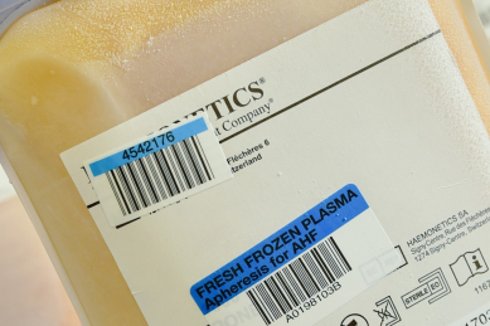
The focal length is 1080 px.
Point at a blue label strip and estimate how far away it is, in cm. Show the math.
Pixel: (279, 249)
Edges: (195, 302), (362, 194)
Apparent size = √((362 - 195)² + (302 - 194)²) = 199 px
Physical size ≈ 4.9 cm
Depth = focal length × physical size / apparent size = 1080 × 4.9 / 199 = 26.6 cm
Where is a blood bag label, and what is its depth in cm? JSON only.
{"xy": [338, 259], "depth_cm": 26.7}
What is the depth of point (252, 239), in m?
0.264
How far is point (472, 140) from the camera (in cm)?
27.6
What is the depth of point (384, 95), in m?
0.269
